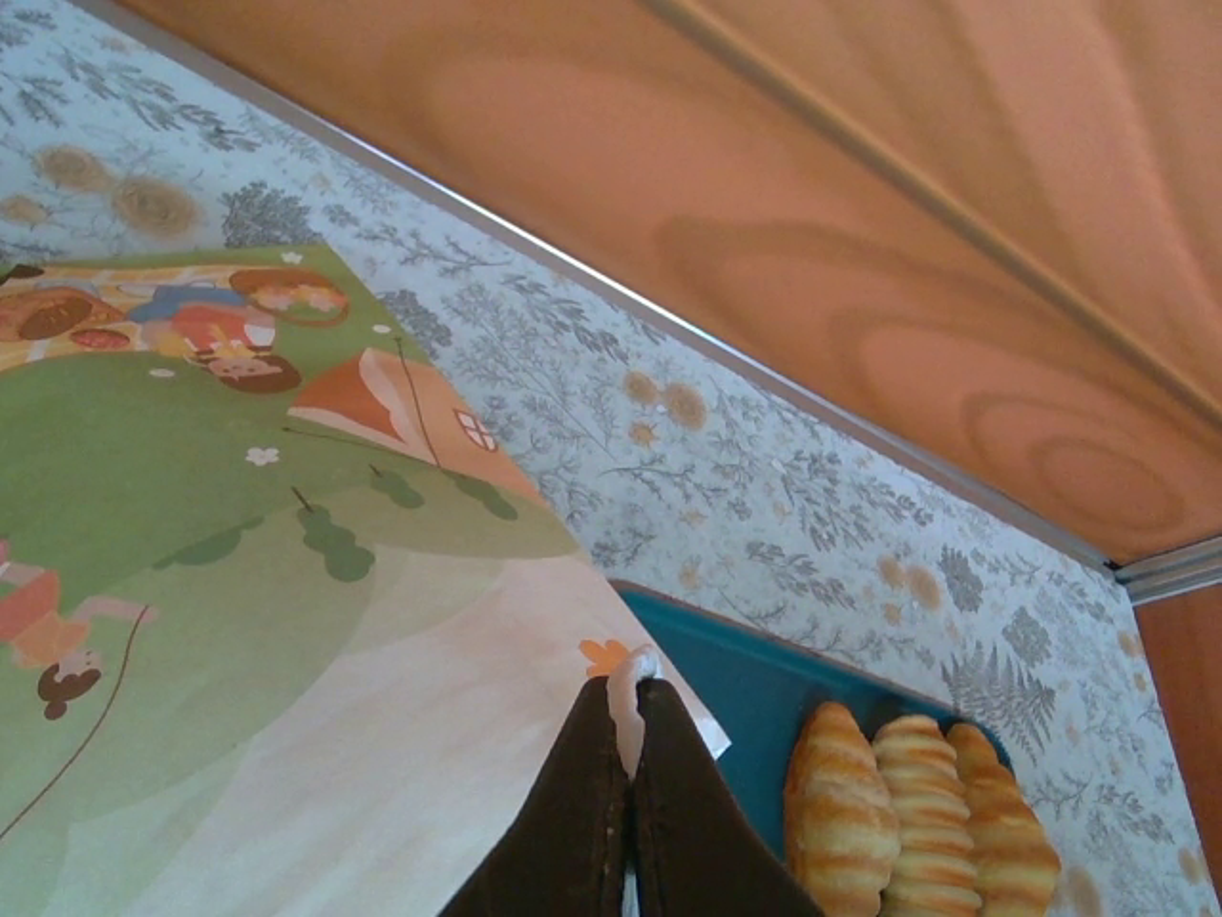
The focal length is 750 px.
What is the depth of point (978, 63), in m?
0.45
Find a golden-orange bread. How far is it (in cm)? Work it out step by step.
Location: (842, 826)
Edge pixels: (785, 810), (890, 810)
Size in the image = 890 - 785 = 105 px
Real size ≈ 5.9 cm
Depth = focal length · real size / size in the image = 750 · 5.9 / 105 = 42.1 cm
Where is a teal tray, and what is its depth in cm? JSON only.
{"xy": [760, 682], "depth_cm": 47.9}
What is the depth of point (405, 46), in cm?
47.3
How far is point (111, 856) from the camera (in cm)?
18.9
